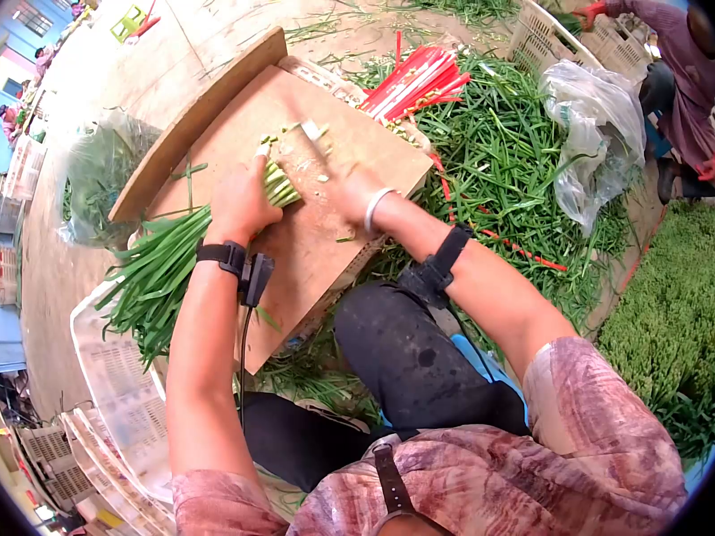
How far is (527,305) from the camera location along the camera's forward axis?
0.715 feet

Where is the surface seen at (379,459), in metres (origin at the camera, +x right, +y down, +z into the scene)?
(0.024, 0.202, 0.237)

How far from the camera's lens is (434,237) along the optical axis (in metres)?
0.265

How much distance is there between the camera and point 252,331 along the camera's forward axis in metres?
0.403

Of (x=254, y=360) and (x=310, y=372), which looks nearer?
(x=254, y=360)

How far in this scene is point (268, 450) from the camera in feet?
1.219

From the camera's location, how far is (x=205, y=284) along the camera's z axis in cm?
25.0

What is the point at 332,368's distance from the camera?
745 mm

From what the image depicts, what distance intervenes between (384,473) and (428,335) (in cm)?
19.0

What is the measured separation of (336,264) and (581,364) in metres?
0.329

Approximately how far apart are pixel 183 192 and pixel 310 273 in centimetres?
29.6

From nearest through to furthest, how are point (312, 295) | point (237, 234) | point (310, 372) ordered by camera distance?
point (237, 234) → point (312, 295) → point (310, 372)

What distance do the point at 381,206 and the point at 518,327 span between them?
0.612 ft

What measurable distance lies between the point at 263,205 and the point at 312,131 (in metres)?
0.167

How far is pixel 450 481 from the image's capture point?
15.6 cm

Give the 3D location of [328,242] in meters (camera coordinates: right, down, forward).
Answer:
(-0.043, -0.037, 0.396)

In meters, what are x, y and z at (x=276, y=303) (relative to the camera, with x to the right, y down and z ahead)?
(-0.121, 0.054, 0.397)

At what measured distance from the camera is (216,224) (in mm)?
288

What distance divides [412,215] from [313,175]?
0.201 m

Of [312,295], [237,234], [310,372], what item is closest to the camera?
[237,234]

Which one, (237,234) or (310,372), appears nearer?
(237,234)

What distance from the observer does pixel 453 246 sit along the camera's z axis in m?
0.261

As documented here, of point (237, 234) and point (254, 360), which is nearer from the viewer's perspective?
point (237, 234)
